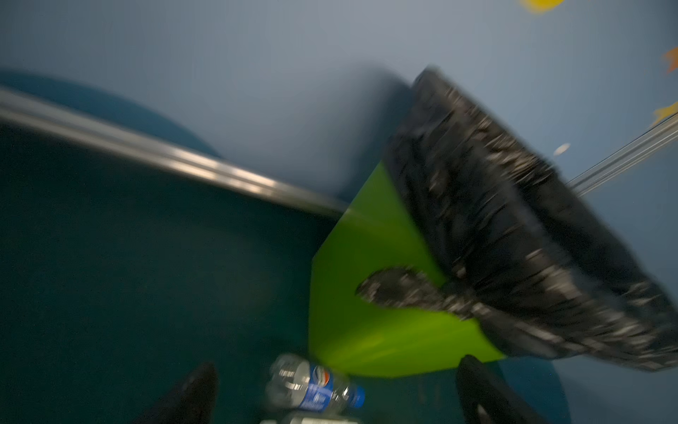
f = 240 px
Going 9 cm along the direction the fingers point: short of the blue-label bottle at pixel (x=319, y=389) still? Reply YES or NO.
YES.
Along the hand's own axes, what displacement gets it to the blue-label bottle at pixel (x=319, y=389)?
1.9 cm left, 26.4 cm down, 15.3 cm forward.
